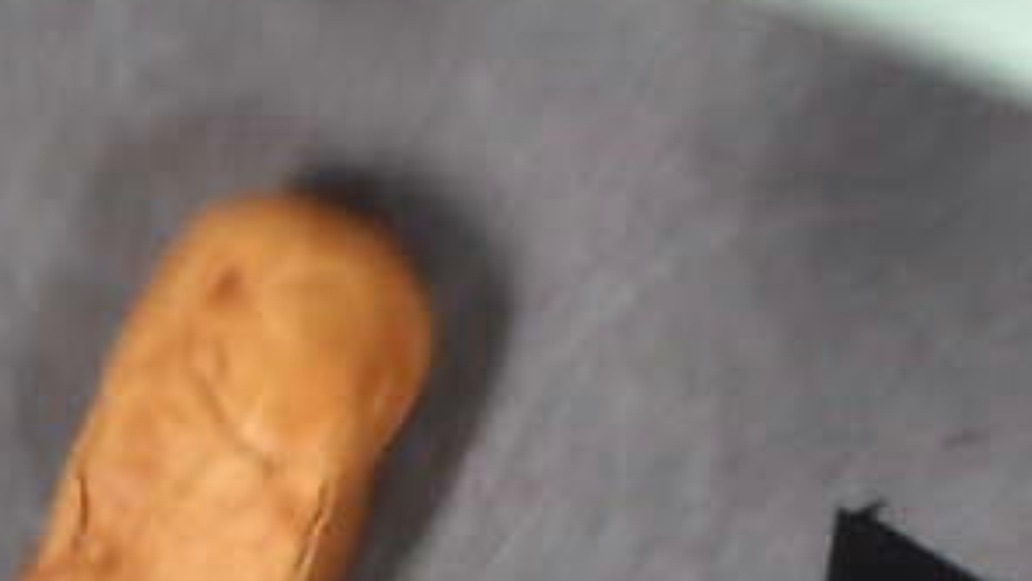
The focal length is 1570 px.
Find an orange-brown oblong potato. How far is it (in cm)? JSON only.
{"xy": [267, 365], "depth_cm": 24.0}
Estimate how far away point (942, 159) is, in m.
0.26
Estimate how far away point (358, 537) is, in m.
0.28
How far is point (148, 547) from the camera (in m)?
0.24
